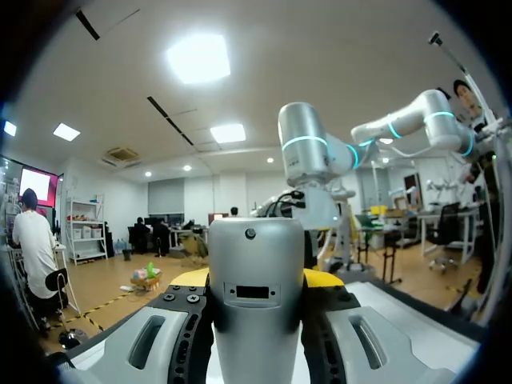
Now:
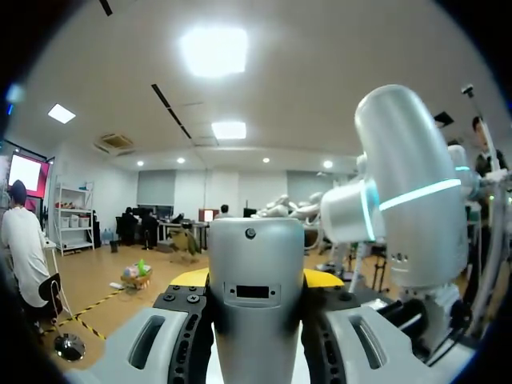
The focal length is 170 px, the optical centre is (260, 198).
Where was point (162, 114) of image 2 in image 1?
[161, 124]
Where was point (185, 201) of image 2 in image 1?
[195, 207]
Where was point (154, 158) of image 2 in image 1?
[160, 168]
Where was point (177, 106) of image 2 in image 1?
[174, 114]
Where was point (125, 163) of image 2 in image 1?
[133, 175]
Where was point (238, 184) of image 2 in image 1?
[246, 186]
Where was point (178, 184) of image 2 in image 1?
[187, 191]
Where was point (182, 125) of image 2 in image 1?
[182, 132]
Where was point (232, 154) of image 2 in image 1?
[235, 156]
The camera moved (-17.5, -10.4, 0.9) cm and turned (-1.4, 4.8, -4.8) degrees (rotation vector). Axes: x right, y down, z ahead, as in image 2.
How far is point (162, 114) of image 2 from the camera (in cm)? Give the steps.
Same point in image 1: (161, 124)
Lens distortion: too large to triangulate
Estimated depth ≈ 213.5 cm
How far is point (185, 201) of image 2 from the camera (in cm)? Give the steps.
Same point in image 1: (195, 207)
Lens distortion: too large to triangulate
Estimated depth ≈ 463.6 cm
